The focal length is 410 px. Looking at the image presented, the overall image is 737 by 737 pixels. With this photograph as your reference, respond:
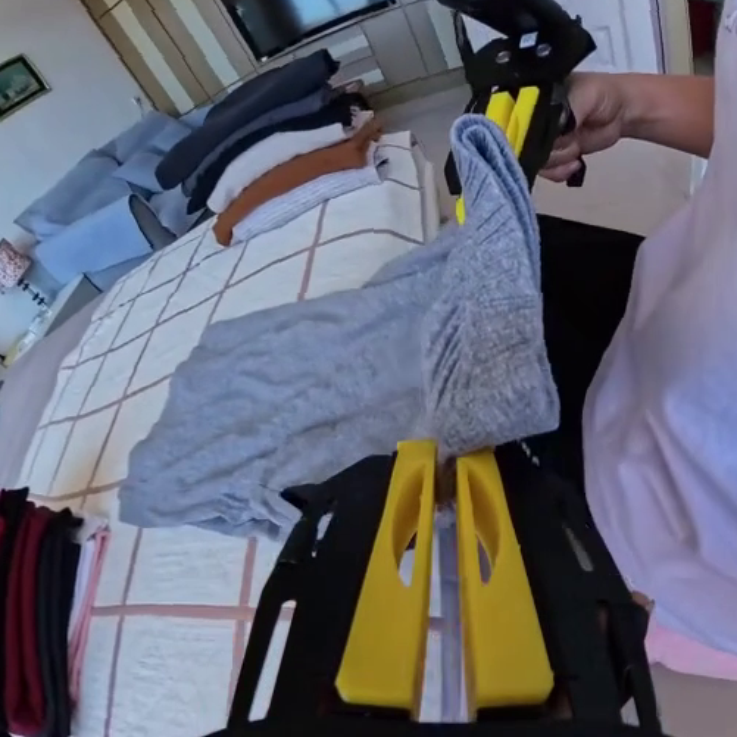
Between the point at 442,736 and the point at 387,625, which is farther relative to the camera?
the point at 387,625

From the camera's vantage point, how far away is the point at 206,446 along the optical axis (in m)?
0.475

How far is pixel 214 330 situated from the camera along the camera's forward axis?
2.167 feet

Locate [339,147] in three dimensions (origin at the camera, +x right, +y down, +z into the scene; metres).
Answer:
(-0.064, -0.418, 0.739)

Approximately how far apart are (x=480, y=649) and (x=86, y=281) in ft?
8.980

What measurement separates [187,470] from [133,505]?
0.115 meters

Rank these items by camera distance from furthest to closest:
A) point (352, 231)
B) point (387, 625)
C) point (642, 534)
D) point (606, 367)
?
point (352, 231), point (606, 367), point (642, 534), point (387, 625)

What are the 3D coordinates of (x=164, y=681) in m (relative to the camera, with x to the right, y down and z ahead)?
(-0.224, 0.302, 0.315)

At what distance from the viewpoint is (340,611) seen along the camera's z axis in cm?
6.9

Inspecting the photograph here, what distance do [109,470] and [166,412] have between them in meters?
0.159

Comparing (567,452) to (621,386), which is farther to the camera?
(567,452)

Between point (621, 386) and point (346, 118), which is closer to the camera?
point (621, 386)

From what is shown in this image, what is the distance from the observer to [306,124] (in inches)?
27.84

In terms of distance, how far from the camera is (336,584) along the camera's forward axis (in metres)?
0.075

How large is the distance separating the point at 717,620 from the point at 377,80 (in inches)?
154.87

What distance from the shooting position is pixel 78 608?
1.375 ft

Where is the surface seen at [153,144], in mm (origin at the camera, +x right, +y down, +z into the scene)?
(-1718, -1815, 2868)

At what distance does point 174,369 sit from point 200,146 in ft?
1.420

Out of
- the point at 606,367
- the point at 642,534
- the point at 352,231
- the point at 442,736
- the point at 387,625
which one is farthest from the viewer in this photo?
the point at 352,231

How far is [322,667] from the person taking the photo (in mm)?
58

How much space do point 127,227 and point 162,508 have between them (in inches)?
79.21

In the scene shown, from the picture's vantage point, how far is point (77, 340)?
1178mm

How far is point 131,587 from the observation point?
416mm
